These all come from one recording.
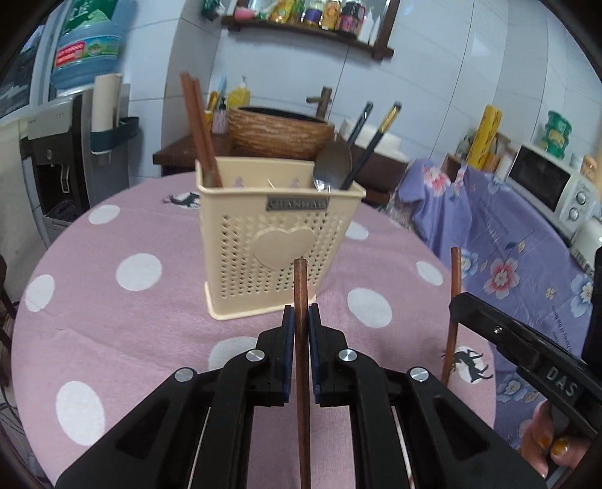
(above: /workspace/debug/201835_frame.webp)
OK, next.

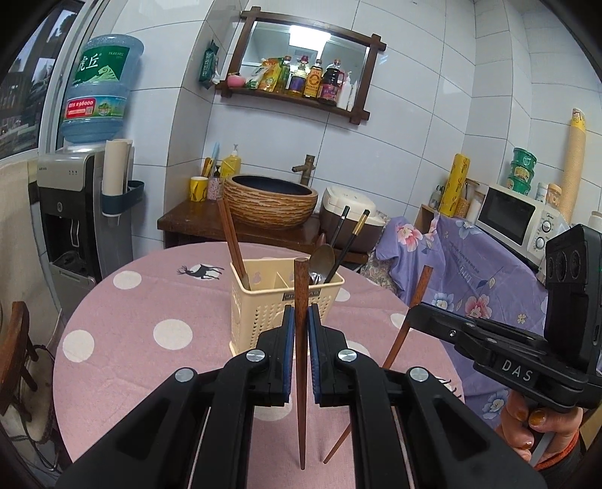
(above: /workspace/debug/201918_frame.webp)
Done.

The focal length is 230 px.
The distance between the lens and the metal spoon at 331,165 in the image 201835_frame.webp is 0.208 metres.
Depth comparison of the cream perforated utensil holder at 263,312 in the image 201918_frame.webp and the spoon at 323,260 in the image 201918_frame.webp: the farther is the spoon.
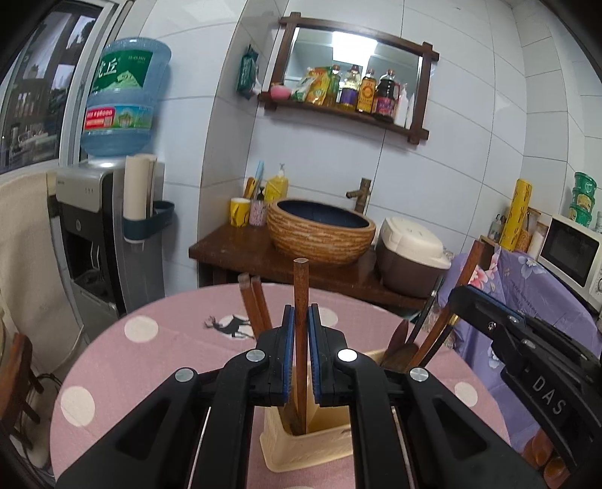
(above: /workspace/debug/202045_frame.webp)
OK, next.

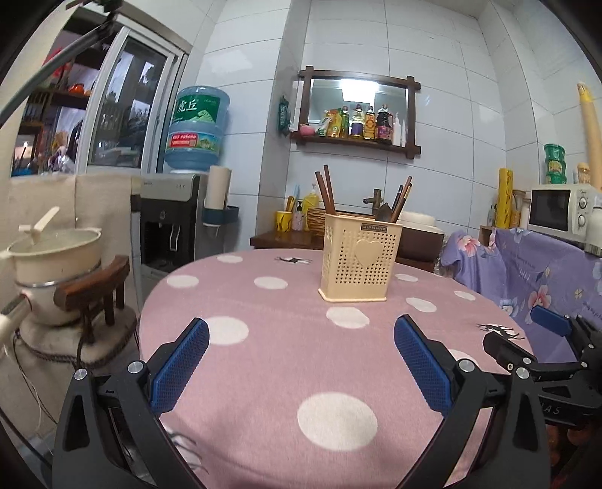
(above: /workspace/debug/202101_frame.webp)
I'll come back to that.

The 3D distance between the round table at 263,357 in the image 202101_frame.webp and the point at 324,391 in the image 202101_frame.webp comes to 0.080 metres.
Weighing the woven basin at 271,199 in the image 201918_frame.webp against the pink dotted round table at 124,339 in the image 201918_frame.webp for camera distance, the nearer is the pink dotted round table.
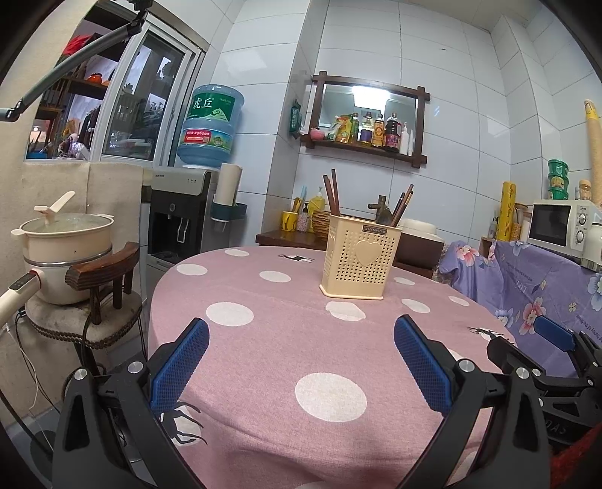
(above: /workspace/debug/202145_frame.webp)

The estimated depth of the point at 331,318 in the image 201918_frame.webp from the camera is 0.466 metres.
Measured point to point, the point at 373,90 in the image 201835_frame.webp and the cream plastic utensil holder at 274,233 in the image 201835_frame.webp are 1.054 metres apart.
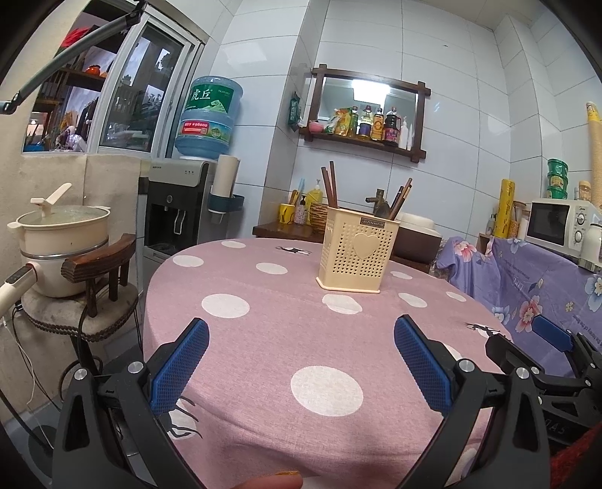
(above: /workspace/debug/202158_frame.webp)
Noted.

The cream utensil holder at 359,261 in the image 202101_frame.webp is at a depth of 0.400 metres.
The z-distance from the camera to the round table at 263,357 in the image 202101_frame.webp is 0.239 metres.
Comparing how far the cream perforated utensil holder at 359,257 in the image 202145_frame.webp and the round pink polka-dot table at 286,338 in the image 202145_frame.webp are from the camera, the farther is the cream perforated utensil holder.
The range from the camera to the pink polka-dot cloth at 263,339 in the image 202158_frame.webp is 0.254 metres.
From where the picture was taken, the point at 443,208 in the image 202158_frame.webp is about 1.210 metres away.
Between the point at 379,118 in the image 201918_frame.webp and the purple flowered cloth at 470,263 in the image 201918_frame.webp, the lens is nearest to the purple flowered cloth at 470,263 in the image 201918_frame.webp.
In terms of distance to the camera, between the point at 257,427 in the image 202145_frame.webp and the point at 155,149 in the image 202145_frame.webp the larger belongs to the point at 155,149 in the image 202145_frame.webp.
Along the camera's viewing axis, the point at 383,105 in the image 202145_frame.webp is 1.183 metres out.
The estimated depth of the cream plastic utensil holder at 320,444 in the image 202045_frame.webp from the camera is 0.141 metres.
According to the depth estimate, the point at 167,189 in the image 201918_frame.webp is 0.744 metres from the camera.
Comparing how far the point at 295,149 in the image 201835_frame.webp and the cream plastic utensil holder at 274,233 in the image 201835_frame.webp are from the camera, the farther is the point at 295,149 in the image 201835_frame.webp.
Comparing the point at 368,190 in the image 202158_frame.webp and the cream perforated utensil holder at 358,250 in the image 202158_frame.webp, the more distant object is the point at 368,190 in the image 202158_frame.webp.
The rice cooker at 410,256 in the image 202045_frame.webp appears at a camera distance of 0.582 metres.
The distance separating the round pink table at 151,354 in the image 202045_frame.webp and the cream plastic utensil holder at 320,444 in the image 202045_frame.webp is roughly 0.304 metres.
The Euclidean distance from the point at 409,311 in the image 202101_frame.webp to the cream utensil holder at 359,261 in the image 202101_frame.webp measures 0.136 metres.
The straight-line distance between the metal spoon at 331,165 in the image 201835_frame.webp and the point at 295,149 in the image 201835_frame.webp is 0.510 metres.
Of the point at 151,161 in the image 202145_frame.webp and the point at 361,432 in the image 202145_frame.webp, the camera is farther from the point at 151,161 in the image 202145_frame.webp.
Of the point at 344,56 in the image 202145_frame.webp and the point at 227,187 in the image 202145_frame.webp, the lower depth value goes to the point at 227,187 in the image 202145_frame.webp.
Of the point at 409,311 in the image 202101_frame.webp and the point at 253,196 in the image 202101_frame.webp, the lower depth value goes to the point at 409,311 in the image 202101_frame.webp.
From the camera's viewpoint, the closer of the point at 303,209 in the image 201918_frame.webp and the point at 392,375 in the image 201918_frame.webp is the point at 392,375 in the image 201918_frame.webp.
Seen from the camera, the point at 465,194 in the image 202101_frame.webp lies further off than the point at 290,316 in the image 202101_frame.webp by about 0.792 metres.
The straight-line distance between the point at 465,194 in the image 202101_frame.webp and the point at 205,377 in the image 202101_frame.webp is 1.541 metres.
